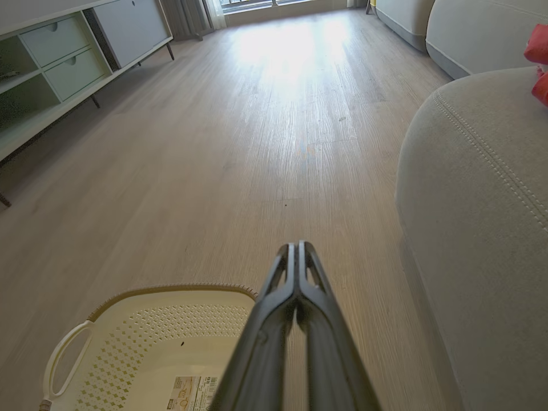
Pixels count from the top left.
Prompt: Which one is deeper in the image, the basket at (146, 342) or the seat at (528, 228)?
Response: The basket

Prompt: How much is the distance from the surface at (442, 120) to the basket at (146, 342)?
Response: About 58.0 centimetres

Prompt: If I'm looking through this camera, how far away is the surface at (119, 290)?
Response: About 68.9 centimetres

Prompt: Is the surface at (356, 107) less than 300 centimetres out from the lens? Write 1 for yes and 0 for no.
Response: 1

